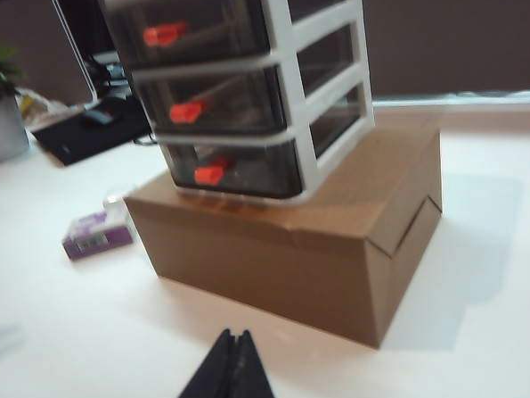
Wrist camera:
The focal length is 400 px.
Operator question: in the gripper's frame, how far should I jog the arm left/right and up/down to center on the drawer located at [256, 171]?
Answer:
Left: 0.4 inches, then down: 2.4 inches.
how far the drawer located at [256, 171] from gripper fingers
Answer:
8.1 inches.
